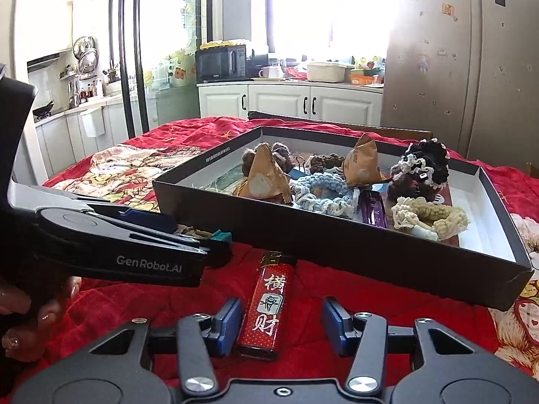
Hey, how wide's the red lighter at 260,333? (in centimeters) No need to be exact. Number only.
2
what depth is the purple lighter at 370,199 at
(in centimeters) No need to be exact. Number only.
25
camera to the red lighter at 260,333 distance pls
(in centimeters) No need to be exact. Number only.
14
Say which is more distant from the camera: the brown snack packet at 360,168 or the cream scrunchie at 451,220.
brown snack packet
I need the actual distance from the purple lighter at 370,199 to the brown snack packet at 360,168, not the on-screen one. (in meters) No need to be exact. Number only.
0.03
